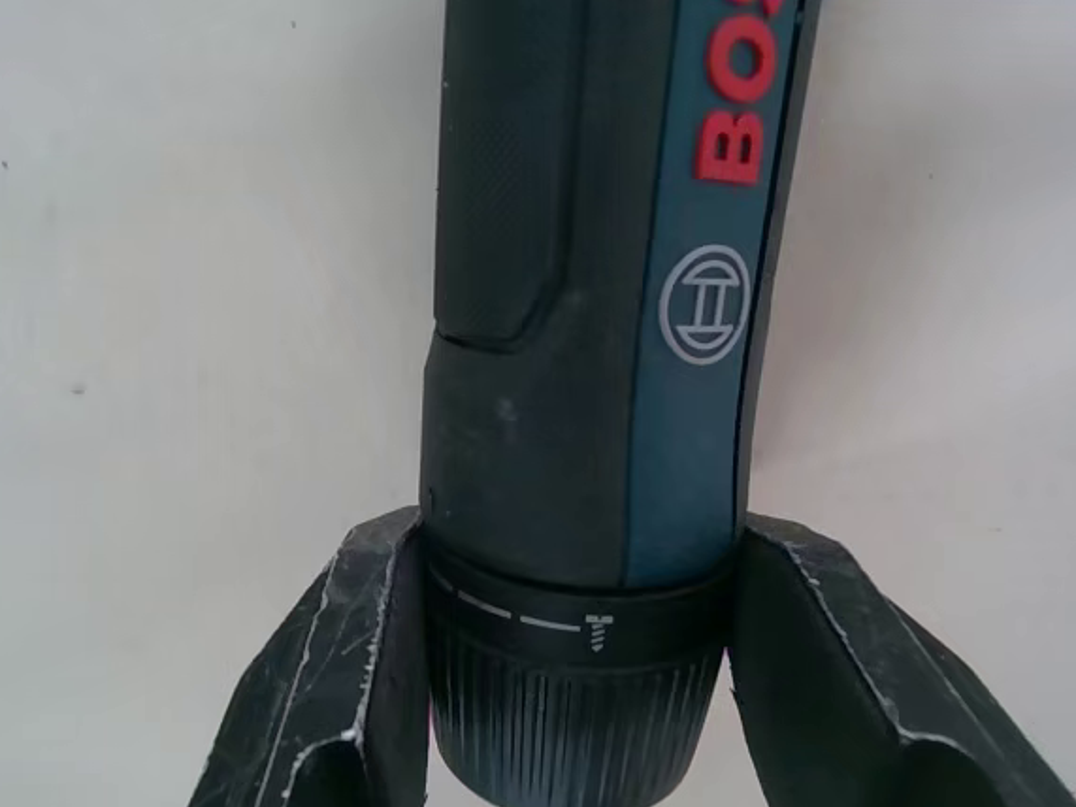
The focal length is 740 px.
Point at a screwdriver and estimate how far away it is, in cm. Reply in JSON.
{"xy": [620, 131], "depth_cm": 6.3}
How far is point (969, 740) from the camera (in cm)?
5.9
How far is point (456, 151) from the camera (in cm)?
7.0
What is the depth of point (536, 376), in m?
0.070
